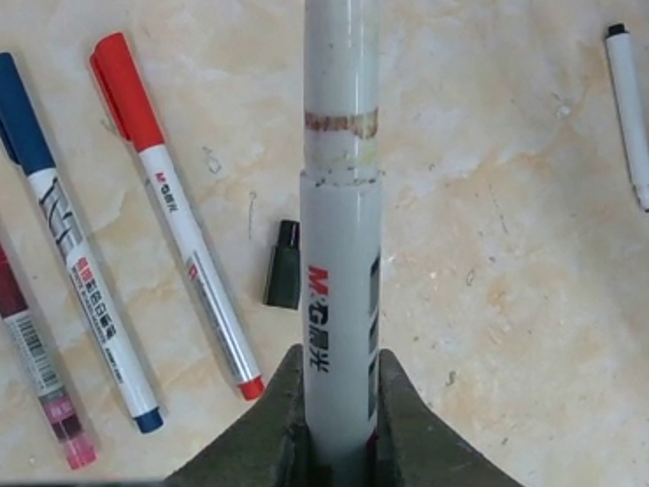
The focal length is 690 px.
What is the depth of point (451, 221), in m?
0.29
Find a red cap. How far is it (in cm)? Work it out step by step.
Position in the image: (113, 63)
Edges: (103, 39), (146, 148)
Apparent span = √((146 − 103)² + (148 − 39)²) = 117 px
True span ≈ 4.1 cm
Distance = focal length × true span / apparent span = 690 × 4.1 / 117 = 24.2 cm
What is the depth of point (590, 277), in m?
0.30
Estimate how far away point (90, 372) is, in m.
0.25
